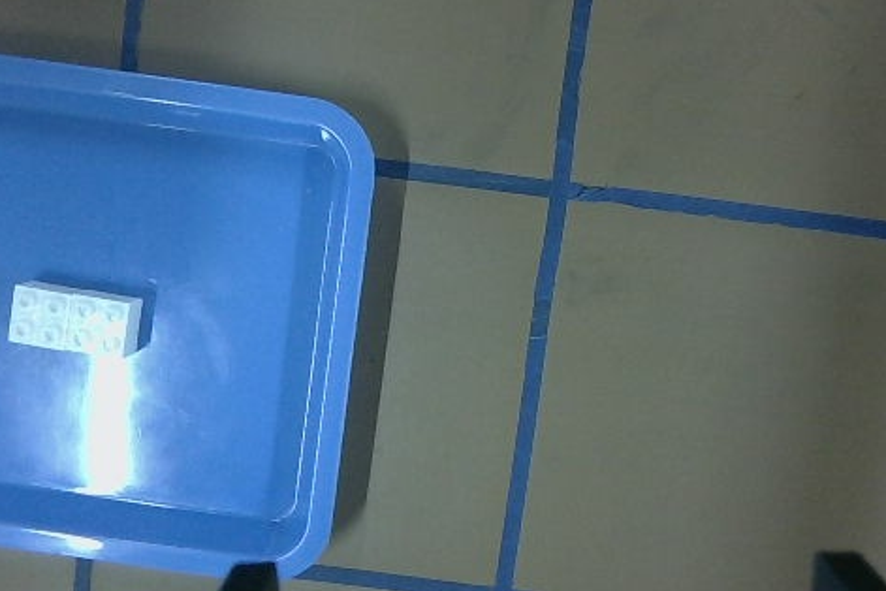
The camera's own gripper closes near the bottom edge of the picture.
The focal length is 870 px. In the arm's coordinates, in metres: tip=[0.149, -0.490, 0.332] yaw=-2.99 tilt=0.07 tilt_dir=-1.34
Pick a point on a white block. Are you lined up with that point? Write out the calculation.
White block: pixel (93, 322)
Where the gripper would land: (503, 340)
Gap right in the picture: about -0.225 m
Gap up in the picture: about 0.018 m
Picture right, in the arm's axes = (cos(yaw), sin(yaw)) = (cos(-2.99), sin(-2.99)) = (-0.989, -0.151)
Picture up, in the arm's axes = (-sin(yaw), cos(yaw)) = (0.151, -0.989)
Move = gap right * picture right + gap up * picture up = -0.225 * (-0.989, -0.151) + 0.018 * (0.151, -0.989) = (0.225, 0.016) m
New position = tip + move = (0.149, -0.490) + (0.225, 0.016) = (0.374, -0.474) m
Distance to move = sqrt(0.225^2 + 0.016^2) = 0.226 m
Lined up (within 0.02 m)? 0.226 >= 0.02, so no
